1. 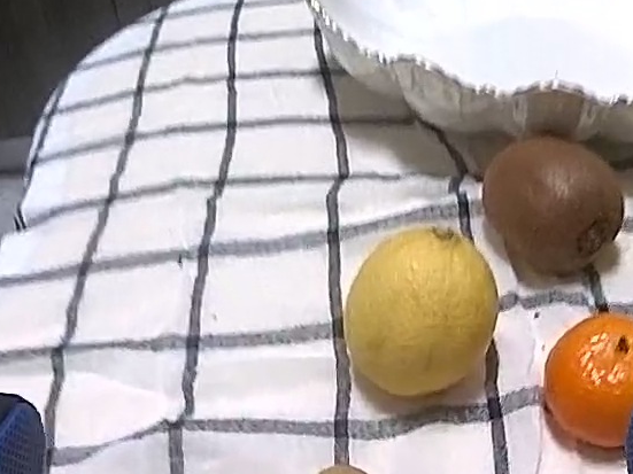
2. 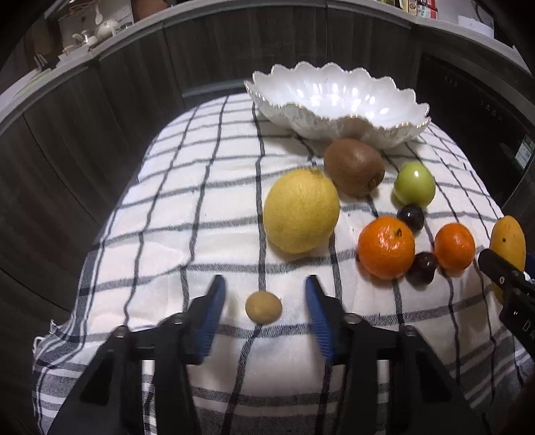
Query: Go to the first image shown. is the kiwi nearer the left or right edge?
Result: right
